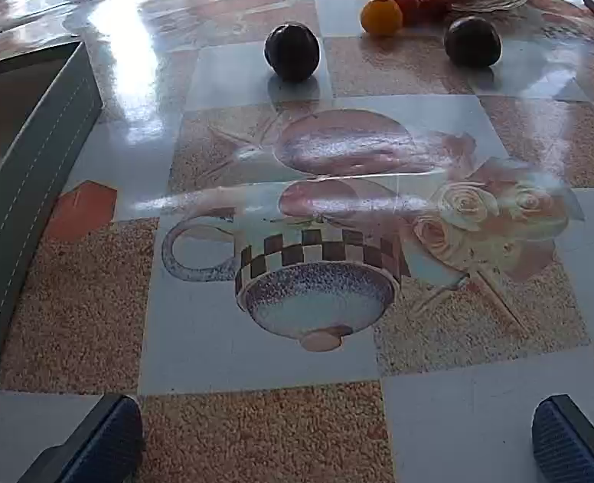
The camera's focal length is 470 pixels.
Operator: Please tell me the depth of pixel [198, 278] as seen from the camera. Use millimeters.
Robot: About 143 millimeters
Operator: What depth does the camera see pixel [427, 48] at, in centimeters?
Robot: About 23.1 centimeters
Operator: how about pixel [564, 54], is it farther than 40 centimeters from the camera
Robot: No
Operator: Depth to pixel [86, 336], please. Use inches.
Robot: About 5.2 inches
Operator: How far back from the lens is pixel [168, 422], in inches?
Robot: About 4.5 inches
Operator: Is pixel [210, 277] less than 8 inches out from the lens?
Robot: Yes
